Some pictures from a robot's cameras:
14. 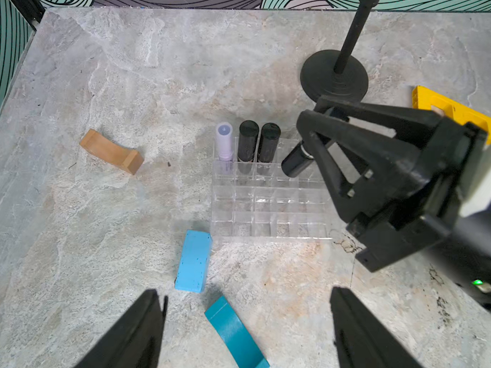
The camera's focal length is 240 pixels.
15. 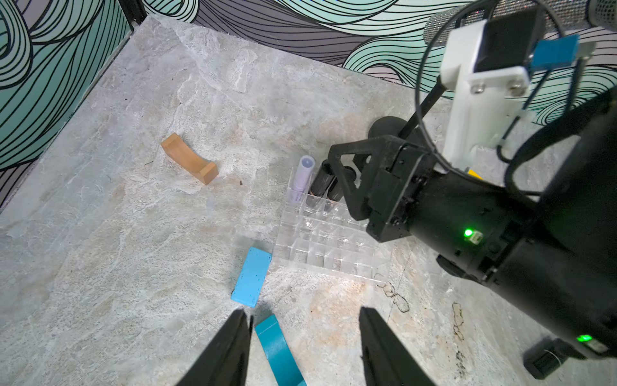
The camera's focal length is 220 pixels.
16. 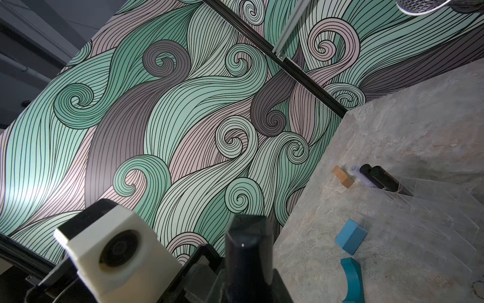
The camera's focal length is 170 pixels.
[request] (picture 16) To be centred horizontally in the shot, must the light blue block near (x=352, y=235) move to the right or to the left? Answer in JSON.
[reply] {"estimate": "left"}
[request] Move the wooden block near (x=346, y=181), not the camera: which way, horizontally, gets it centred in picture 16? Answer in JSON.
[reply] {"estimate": "left"}
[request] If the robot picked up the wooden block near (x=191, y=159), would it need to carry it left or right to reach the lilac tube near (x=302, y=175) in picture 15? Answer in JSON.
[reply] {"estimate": "right"}
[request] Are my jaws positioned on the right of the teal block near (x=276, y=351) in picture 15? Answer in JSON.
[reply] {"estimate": true}
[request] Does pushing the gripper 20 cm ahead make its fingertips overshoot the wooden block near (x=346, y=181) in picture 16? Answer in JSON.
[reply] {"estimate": false}
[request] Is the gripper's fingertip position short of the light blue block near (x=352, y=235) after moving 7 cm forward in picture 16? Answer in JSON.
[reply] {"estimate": true}
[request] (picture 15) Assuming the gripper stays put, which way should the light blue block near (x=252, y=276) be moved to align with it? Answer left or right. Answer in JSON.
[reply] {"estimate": "right"}
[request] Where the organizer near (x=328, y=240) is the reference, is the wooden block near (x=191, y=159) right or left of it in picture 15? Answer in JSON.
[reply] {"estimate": "left"}
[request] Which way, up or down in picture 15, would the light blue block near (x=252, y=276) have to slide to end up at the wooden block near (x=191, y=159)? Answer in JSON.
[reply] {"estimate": "up"}
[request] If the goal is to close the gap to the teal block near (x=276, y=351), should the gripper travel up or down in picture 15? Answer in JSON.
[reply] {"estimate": "down"}
